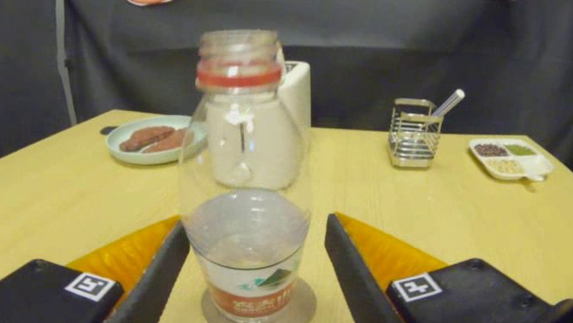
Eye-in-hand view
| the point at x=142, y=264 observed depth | 10 centimetres. |
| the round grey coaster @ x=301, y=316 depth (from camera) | 18 centimetres. |
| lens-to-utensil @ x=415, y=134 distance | 39 centimetres. |
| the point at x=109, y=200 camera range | 34 centimetres. |
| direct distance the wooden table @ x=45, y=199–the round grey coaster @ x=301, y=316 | 42 centimetres. |
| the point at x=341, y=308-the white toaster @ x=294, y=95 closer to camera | The point at x=341, y=308. |
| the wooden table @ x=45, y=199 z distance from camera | 32 centimetres. |
